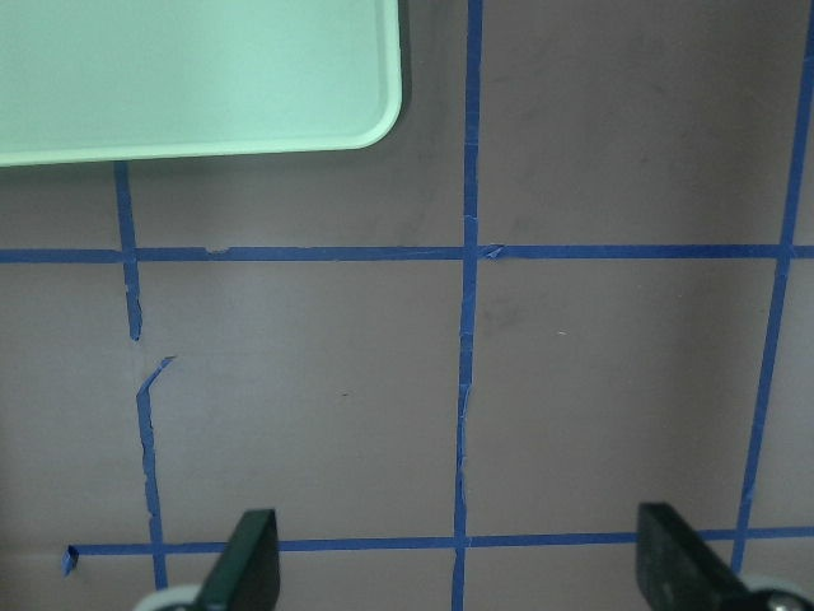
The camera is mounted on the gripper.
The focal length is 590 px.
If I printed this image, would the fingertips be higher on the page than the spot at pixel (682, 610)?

Yes.

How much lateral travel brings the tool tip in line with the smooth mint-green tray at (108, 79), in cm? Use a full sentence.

Compared with the fingertips, the smooth mint-green tray at (108, 79) sits off to the side by 21 centimetres left.

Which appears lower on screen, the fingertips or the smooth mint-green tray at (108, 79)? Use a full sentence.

In the frame, the fingertips appear lower than the smooth mint-green tray at (108, 79).

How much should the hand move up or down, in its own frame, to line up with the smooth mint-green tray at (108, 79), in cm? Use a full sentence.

In the tool frame, the vertical correction needed to align with the smooth mint-green tray at (108, 79) is 18 centimetres up.

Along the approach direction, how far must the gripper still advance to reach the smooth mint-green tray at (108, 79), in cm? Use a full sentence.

For the fingertips to be even with the smooth mint-green tray at (108, 79), the arm must advance 25 centimetres.

